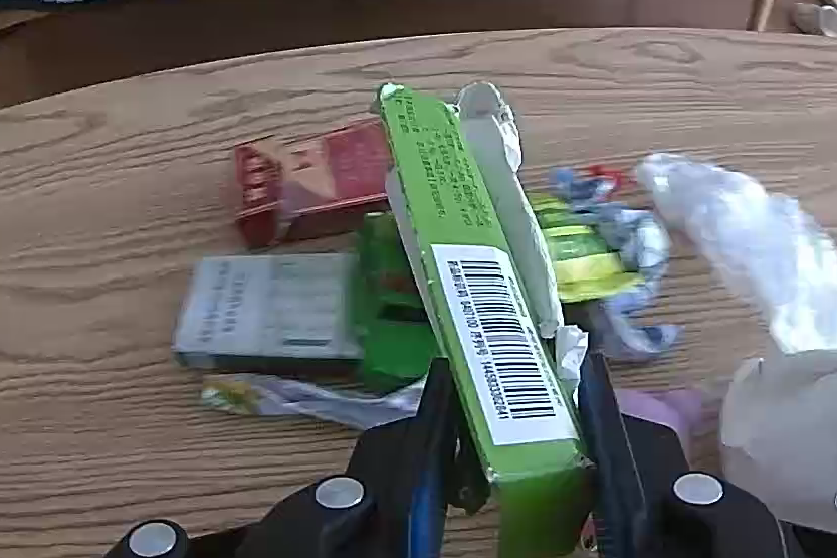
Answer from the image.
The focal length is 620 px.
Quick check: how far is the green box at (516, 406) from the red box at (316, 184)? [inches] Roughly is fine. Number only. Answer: 9
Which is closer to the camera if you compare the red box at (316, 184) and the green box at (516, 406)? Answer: green box
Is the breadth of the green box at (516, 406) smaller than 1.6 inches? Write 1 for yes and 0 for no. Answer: 1
